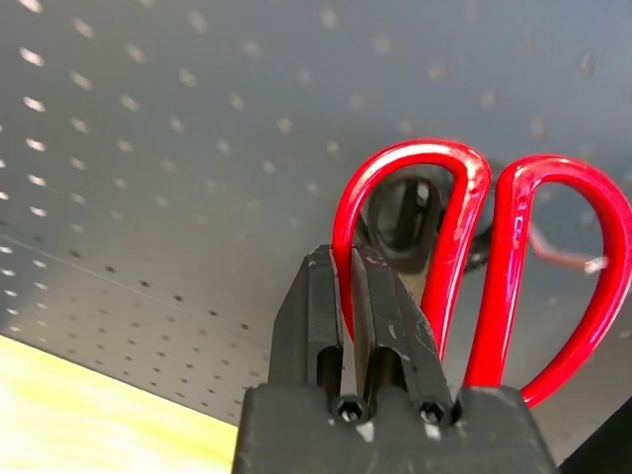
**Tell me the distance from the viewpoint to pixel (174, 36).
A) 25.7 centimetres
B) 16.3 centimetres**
B

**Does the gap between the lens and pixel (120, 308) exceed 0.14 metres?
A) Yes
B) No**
A

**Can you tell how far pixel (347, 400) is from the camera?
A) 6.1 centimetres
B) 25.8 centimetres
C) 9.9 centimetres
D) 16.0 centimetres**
A

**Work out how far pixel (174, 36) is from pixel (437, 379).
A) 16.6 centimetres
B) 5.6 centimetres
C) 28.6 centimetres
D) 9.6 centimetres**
A

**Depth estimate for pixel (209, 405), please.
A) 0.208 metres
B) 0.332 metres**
B

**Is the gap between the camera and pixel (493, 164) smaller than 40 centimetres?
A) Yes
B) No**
A

